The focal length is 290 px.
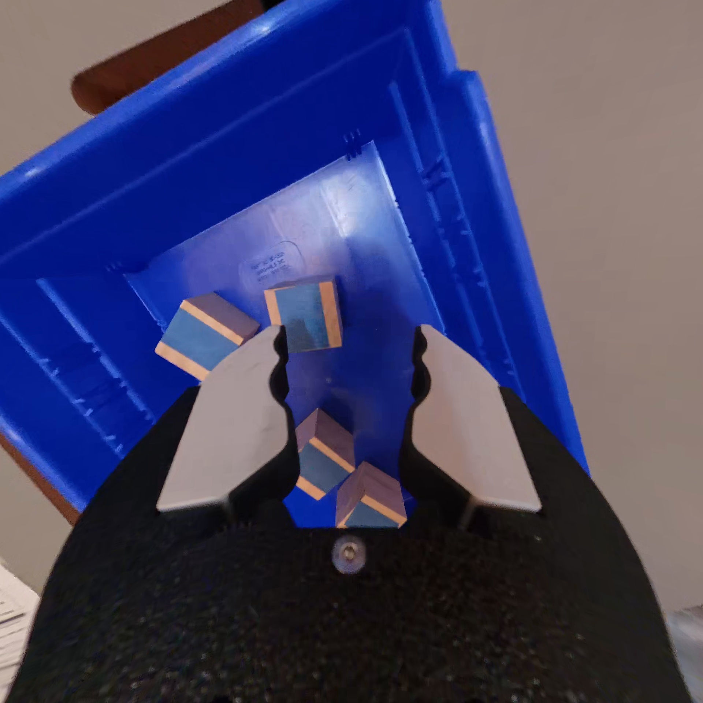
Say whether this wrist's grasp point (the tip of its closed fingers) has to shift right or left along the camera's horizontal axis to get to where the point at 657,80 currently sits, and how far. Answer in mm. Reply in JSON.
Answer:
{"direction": "right", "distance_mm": 176}

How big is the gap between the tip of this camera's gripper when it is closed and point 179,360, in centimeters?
10.8

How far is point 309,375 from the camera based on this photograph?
22.3cm

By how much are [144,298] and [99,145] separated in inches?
5.12

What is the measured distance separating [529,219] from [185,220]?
211 mm

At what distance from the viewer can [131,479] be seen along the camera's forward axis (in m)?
0.064

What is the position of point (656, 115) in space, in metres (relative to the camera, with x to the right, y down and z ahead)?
(0.181, -0.140, 0.175)

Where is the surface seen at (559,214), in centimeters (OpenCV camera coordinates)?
(13.5, -8.9, 19.2)

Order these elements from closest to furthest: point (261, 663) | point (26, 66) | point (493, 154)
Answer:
point (261, 663) < point (493, 154) < point (26, 66)

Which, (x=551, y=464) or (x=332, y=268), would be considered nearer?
(x=551, y=464)

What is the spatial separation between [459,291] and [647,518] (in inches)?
12.28

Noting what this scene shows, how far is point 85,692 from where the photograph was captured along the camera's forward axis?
3.6cm

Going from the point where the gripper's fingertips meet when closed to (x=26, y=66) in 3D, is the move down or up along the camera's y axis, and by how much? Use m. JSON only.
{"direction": "up", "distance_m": 0.148}

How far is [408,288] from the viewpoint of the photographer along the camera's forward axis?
0.203m

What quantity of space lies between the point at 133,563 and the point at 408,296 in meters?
0.188

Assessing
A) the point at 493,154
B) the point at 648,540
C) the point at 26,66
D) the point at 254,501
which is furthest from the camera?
the point at 648,540

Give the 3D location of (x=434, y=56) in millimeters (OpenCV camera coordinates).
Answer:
(27, -95, 95)

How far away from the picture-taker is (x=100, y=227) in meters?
0.133

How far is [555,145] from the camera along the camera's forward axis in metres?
0.179

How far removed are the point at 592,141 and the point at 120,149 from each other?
0.803 ft

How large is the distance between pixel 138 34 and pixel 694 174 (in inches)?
13.28

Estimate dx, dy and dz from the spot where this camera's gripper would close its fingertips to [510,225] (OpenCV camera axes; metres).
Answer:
(0.053, -0.031, -0.045)

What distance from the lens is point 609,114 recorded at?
17.5 cm

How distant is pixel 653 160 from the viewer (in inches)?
7.18

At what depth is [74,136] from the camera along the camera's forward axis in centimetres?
8.9

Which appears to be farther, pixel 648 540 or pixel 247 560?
pixel 648 540
